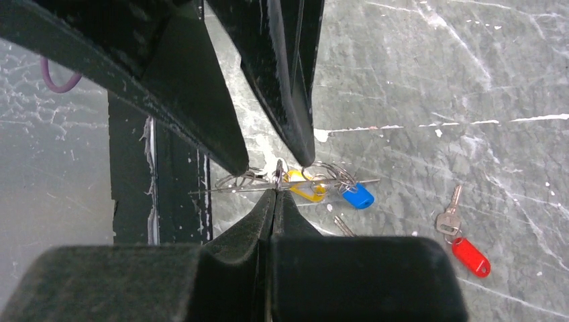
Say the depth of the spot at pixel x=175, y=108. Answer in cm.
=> It's roughly 9.8 centimeters from the lens.
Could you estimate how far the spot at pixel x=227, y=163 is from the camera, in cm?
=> Maybe 12.1 centimeters.
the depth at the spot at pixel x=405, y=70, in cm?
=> The camera is 31.7 centimeters from the spot at pixel x=405, y=70.
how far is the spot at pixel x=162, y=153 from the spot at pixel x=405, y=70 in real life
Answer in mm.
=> Roughly 289 millimeters.
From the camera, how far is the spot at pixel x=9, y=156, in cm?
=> Depth: 35.3 centimeters.
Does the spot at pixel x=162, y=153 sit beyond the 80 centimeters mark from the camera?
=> nope
